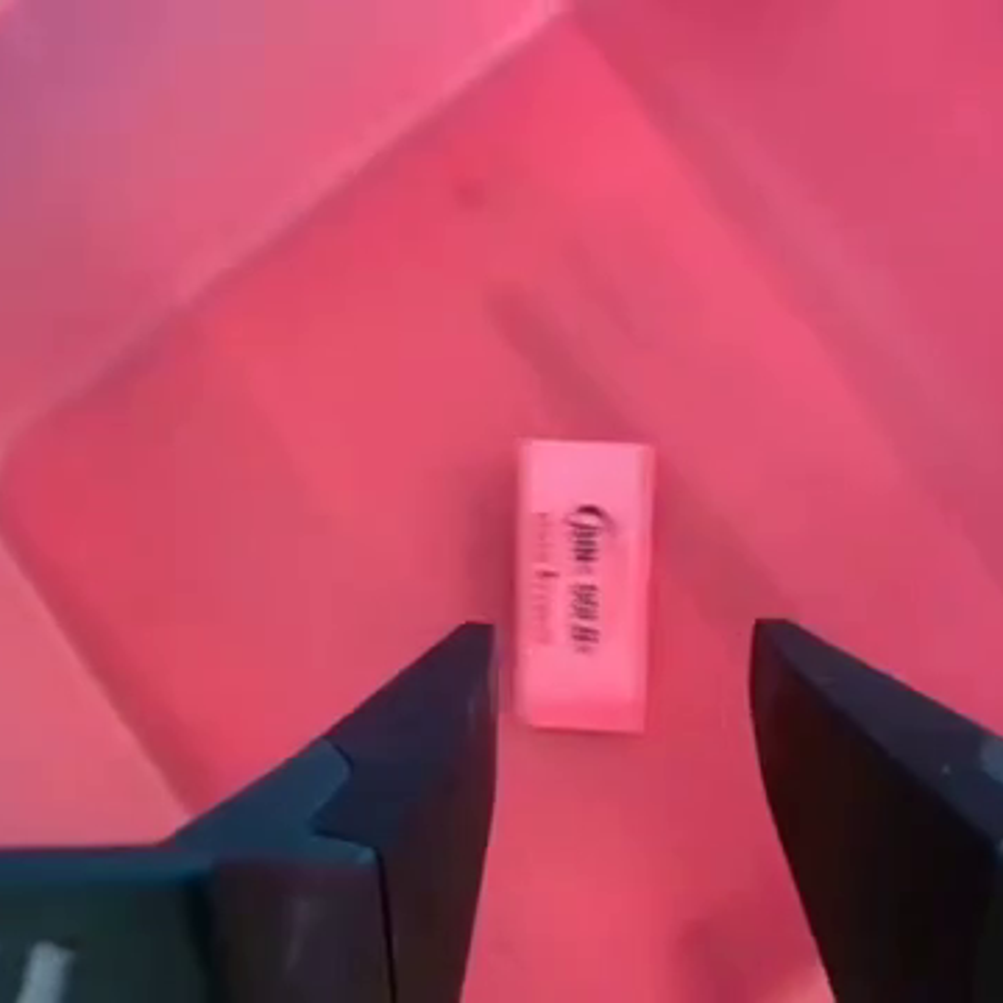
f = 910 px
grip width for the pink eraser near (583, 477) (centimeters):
2
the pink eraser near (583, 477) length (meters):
0.05
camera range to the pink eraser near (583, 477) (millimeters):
154
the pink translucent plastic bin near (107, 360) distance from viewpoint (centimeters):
17
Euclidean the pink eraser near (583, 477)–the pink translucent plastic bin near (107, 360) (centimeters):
9
